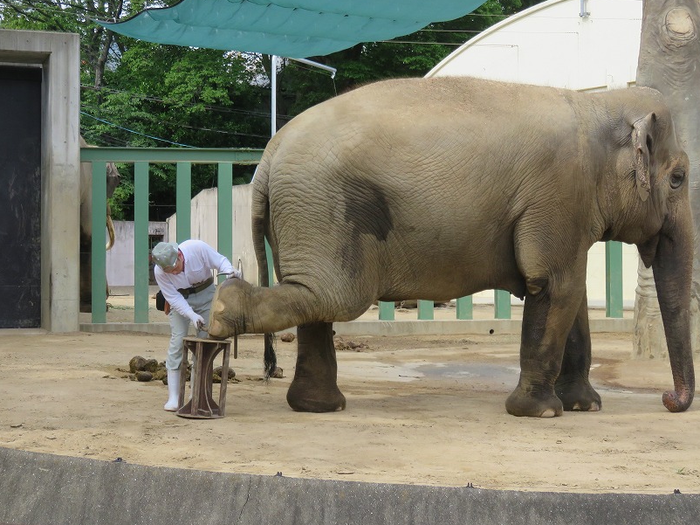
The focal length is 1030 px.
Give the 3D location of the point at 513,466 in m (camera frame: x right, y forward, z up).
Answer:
(0.82, 5.19, -1.02)

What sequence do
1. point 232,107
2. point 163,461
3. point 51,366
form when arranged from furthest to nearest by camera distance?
1. point 232,107
2. point 51,366
3. point 163,461

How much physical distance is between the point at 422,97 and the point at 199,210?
803 inches

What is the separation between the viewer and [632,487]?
4738 millimetres

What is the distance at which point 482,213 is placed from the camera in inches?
258

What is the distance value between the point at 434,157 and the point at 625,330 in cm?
833

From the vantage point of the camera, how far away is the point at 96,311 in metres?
12.5

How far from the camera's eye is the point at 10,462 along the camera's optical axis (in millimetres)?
4685

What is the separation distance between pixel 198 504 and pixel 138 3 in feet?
115

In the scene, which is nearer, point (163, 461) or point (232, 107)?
point (163, 461)

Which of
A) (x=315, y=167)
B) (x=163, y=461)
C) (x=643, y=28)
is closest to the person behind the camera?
(x=163, y=461)

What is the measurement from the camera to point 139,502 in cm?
445

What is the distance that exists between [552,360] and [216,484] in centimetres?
306

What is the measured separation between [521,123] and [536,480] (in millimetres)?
2623

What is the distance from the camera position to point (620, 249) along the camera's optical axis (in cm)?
1340

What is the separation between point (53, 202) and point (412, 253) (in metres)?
6.85

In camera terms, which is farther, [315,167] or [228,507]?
[315,167]

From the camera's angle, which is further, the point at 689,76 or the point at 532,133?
the point at 689,76

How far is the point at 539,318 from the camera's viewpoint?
6759 millimetres

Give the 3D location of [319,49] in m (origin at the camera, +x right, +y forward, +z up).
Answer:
(-0.48, 16.29, 3.38)

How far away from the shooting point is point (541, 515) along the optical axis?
415 centimetres

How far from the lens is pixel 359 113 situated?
6.51 m

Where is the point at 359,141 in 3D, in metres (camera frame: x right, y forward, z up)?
(0.06, 6.40, 0.76)
